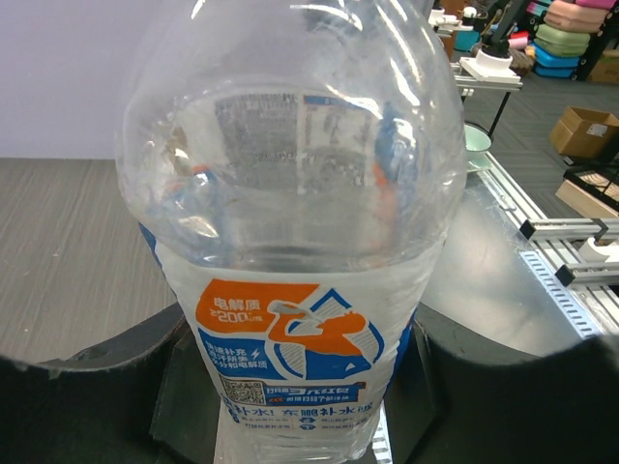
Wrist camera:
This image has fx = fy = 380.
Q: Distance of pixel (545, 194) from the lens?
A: 92.6 in.
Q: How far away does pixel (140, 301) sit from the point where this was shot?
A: 20.0 in.
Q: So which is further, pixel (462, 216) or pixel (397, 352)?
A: Pixel (462, 216).
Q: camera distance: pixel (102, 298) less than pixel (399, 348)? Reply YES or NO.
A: NO.
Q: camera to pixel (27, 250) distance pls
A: 21.3 in.
